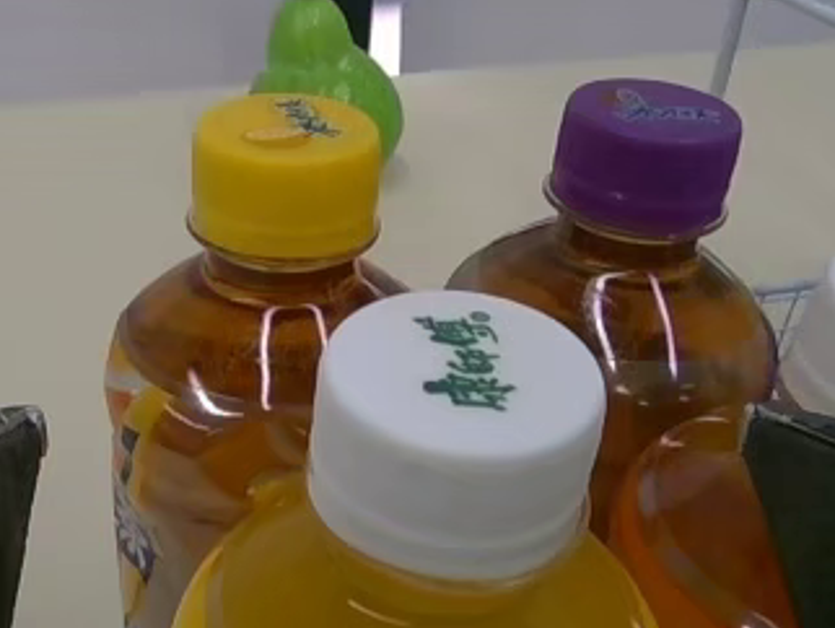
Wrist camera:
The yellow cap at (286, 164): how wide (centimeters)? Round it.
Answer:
3
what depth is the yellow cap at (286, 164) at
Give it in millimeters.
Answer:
148
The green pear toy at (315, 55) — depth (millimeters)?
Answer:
463
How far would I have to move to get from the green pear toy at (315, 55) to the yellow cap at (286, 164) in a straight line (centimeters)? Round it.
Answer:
33
